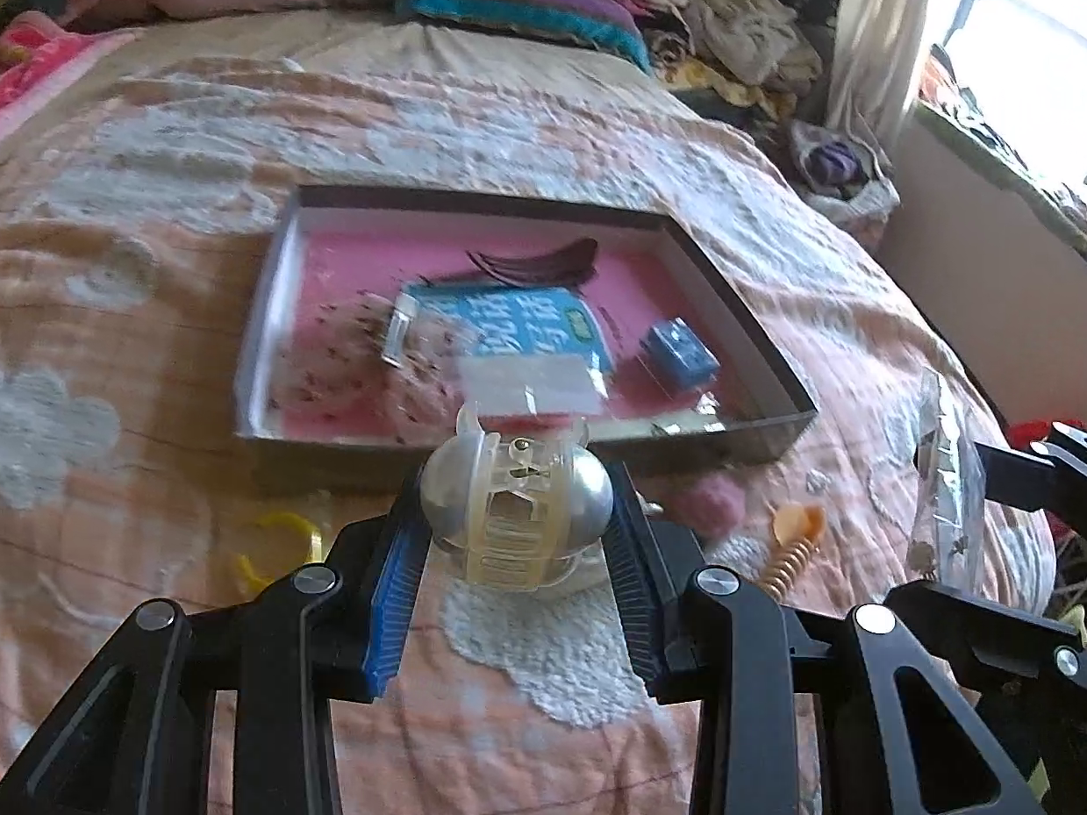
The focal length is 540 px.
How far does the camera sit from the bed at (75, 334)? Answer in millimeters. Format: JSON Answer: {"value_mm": 246}
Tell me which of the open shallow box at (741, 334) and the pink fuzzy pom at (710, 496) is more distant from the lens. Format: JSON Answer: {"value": "open shallow box"}
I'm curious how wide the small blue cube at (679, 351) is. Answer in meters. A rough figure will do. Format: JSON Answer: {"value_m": 0.05}
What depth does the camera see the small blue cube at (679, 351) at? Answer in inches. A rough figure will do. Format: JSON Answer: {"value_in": 12}
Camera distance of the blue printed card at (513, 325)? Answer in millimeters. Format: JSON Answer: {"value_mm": 332}
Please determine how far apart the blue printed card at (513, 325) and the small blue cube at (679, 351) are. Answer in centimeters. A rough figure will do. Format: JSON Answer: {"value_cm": 10}
